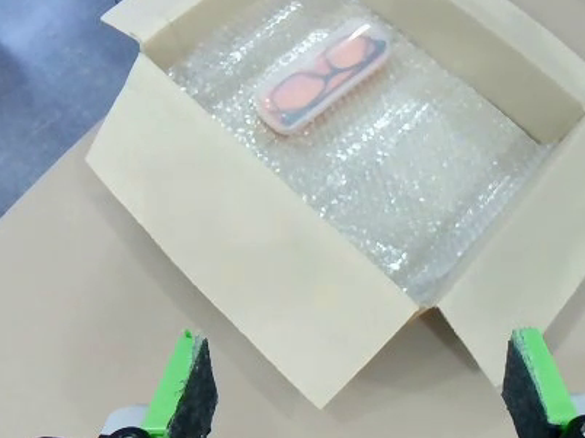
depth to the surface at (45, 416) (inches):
18.1
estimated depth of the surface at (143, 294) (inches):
19.6
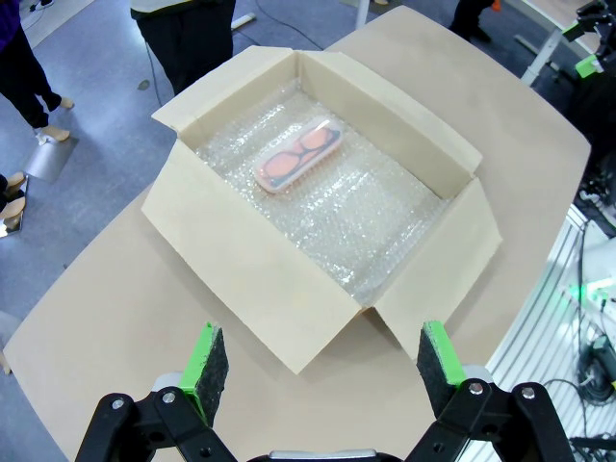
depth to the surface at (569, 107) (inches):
66.3
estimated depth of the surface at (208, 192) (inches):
17.7
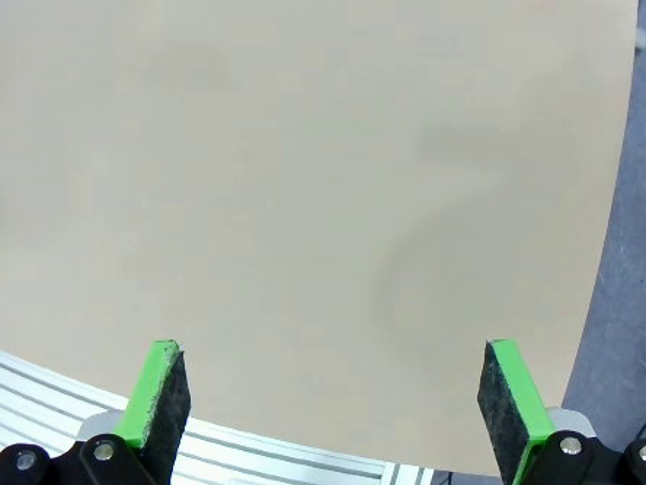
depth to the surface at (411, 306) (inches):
16.9
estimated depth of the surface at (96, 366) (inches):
17.5
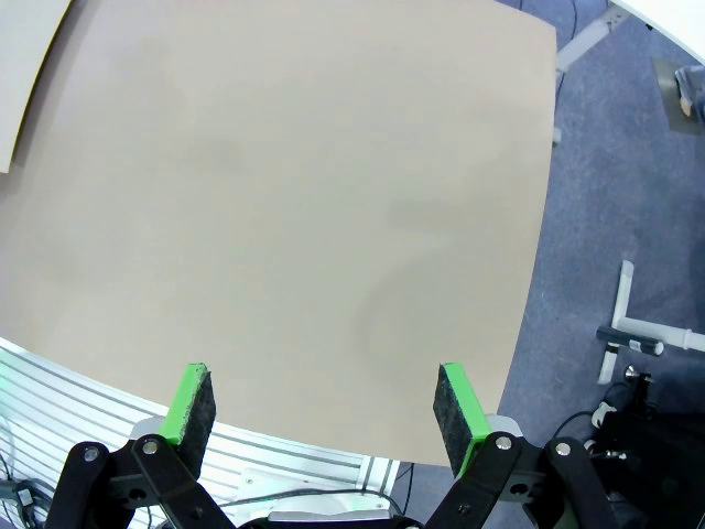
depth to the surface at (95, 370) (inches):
16.3
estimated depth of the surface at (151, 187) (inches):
16.2
